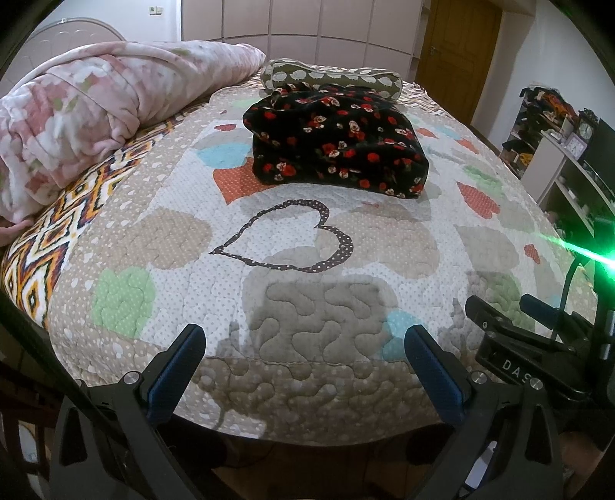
how far apart the black flowered garment at pixel column 339, row 148 and the quilted bedspread at pixel column 185, row 246
Answer in millimetres. Answer in JSON.
Answer:
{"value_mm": 196}
how far apart the olive bolster pillow at pixel column 333, row 77 and the spot at column 457, row 302
Answer in millimetres. Answer in JSON.
Answer:
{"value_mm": 636}
how far apart the spot at column 217, row 62 and the spot at column 461, row 352
Answer in millimetres. Answer in JSON.
Answer:
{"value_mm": 854}
